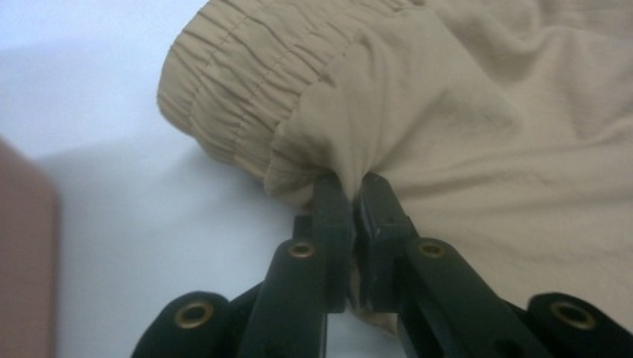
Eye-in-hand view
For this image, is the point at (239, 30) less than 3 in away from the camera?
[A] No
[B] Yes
[A]
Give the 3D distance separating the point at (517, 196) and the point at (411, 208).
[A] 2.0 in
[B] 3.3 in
[A]
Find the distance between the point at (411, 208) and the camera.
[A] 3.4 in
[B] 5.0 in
[B]
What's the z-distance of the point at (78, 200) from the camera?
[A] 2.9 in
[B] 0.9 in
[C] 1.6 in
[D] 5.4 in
[D]
